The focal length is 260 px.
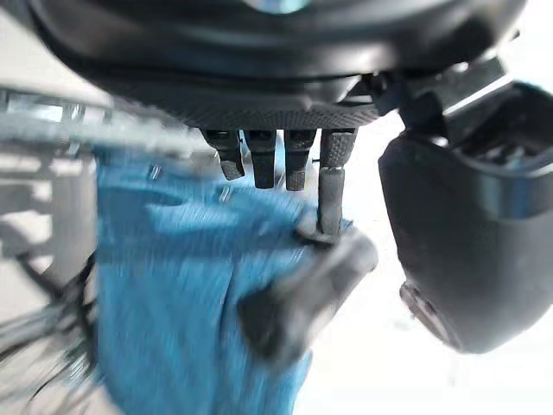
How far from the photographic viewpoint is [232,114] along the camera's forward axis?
2.87 inches

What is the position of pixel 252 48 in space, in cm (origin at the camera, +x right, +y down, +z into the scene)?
(-0.6, -3.0, 4.7)

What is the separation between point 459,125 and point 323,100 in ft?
0.096

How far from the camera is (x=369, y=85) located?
6.0cm

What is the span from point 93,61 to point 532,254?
0.097m

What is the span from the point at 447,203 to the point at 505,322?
1.34 inches

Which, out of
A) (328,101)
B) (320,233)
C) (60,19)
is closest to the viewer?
(60,19)

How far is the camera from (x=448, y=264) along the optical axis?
6.4 centimetres

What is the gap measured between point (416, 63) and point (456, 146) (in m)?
0.019

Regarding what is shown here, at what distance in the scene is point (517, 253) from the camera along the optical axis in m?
0.054

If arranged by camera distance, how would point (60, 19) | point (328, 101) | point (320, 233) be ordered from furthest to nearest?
point (320, 233) > point (328, 101) > point (60, 19)

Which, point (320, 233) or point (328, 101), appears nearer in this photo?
point (328, 101)

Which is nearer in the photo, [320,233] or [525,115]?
[525,115]

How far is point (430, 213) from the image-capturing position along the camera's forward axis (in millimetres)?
62

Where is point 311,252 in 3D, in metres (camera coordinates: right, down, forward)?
(0.022, 0.034, 0.239)

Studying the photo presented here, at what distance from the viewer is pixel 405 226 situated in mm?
70

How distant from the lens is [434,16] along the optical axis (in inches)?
1.71

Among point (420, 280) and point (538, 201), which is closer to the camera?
point (538, 201)

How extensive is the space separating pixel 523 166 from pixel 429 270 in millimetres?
33

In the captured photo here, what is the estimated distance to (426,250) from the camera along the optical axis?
6.8 centimetres

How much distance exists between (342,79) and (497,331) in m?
0.073

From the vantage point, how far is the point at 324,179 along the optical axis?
0.518 feet

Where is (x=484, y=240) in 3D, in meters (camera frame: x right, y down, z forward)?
(0.041, 0.005, 0.055)
